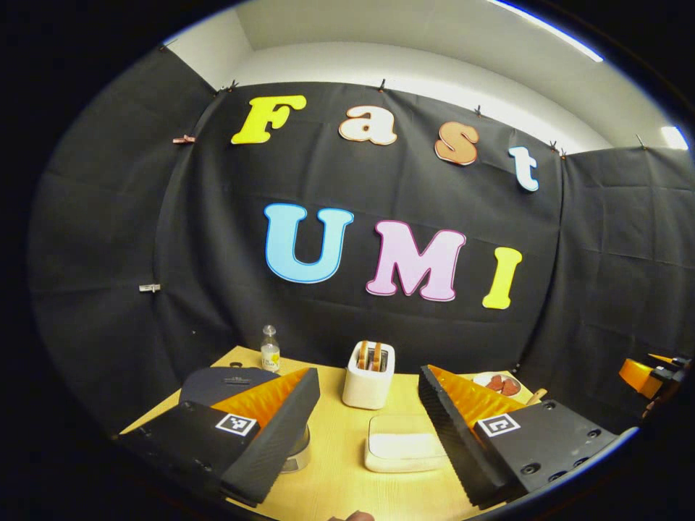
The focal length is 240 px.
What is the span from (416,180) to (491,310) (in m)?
0.653

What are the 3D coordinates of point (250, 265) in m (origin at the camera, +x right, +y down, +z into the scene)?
(-0.369, 0.019, 0.828)

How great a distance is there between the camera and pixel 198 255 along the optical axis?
2.694ft

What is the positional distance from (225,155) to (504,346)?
1547 mm

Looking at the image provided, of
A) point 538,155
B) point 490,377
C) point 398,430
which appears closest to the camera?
point 398,430

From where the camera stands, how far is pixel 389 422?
474mm

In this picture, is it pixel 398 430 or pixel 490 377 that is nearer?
pixel 398 430

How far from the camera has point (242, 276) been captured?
2.689ft

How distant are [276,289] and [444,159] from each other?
0.877 metres

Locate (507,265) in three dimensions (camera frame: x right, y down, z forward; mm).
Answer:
(627, 21, 757)

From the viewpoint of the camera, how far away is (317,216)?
0.819 m

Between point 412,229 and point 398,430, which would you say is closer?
point 398,430

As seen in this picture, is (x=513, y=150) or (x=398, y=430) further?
(x=513, y=150)

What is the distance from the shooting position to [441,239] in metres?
0.795

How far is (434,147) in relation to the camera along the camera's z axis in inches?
31.67

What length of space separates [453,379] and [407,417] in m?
0.585

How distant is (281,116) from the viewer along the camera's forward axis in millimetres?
824

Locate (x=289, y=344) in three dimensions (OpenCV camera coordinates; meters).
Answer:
(-0.229, 0.368, 0.825)

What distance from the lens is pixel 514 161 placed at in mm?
739

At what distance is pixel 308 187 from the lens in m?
0.817

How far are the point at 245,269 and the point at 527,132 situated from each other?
150.6 cm

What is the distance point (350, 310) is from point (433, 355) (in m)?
0.393

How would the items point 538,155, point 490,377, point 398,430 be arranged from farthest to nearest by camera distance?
point 538,155
point 490,377
point 398,430
